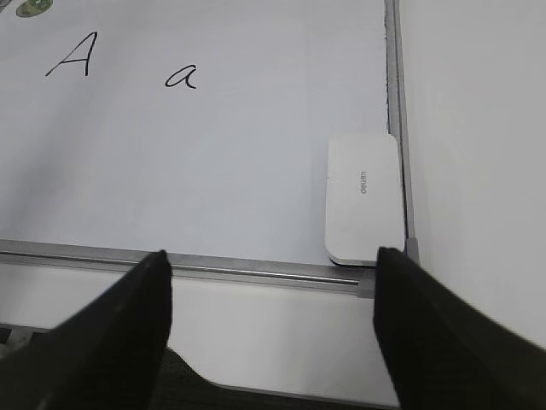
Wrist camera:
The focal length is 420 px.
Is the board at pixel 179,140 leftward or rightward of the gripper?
Left.
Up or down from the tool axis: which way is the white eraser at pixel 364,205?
Down.
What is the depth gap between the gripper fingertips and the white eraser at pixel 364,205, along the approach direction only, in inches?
8.1 in.
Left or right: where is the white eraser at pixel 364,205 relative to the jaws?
Right.
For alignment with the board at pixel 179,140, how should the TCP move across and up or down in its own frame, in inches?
Left 3.7 in, then down 2.6 in.
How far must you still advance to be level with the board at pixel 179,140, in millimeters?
339 mm.
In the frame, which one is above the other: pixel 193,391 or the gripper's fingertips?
The gripper's fingertips.
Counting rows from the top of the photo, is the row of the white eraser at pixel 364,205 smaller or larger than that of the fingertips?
Smaller.
